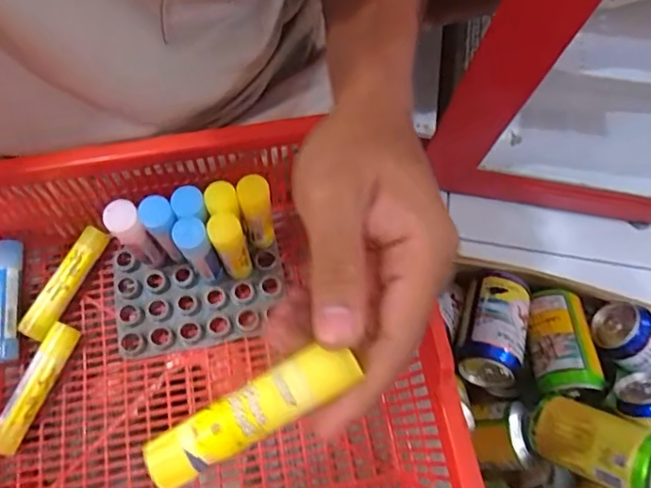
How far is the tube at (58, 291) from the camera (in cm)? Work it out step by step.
Endpoints: (101, 230), (27, 337)
Physical size ≈ 8.8 cm
Size in the image = √((101 - 27)² + (337 - 230)²) = 130 px
Focal length ≈ 540 px
Distance from the camera = focal length · physical size / size in the image = 540 · 8.8 / 130 = 36.6 cm
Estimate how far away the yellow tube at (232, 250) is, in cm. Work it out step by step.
Endpoints: (219, 212), (242, 279)
Physical size ≈ 4.5 cm
Size in the image = √((242 - 219)² + (279 - 212)²) = 71 px
Distance from the camera = focal length · physical size / size in the image = 540 · 4.5 / 71 = 34.2 cm
